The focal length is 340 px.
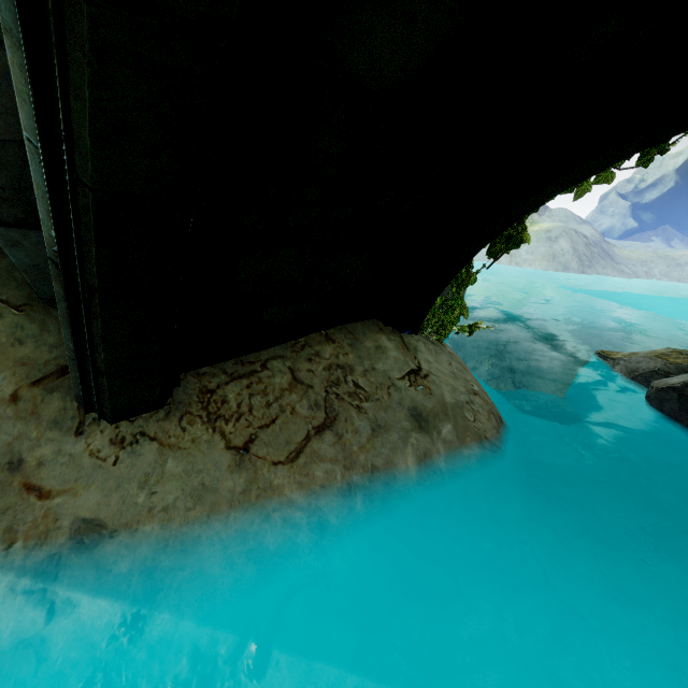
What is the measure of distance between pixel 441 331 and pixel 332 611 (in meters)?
3.69

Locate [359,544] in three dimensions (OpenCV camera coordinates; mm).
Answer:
(131, 1685, 2891)

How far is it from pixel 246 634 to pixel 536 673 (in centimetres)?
210

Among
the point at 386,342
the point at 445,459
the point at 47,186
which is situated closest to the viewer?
the point at 47,186

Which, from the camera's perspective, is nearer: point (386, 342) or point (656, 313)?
point (386, 342)

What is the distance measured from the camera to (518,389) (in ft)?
37.1

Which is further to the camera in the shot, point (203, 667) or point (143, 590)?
point (143, 590)

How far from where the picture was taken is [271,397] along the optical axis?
350 cm

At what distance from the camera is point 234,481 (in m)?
2.92

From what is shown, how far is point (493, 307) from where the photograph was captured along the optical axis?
29.6 m

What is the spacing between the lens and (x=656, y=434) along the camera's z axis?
5418 mm

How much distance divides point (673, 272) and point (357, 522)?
49715 mm

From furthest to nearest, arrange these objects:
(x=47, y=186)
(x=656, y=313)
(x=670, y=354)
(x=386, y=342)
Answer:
(x=656, y=313), (x=670, y=354), (x=386, y=342), (x=47, y=186)

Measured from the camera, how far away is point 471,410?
4309 mm

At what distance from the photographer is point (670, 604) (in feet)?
9.57

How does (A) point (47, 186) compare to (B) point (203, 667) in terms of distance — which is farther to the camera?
(B) point (203, 667)

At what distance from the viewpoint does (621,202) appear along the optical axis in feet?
191

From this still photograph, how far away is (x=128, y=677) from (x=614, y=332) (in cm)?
3501

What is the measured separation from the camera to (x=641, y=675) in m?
2.43

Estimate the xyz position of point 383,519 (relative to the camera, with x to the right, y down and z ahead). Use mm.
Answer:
(353, 1583, 3098)

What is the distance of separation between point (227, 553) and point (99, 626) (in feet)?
2.65

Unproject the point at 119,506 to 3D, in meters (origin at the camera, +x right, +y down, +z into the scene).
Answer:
(-1.69, 1.23, 2.59)

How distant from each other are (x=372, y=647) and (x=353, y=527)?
2.59 ft
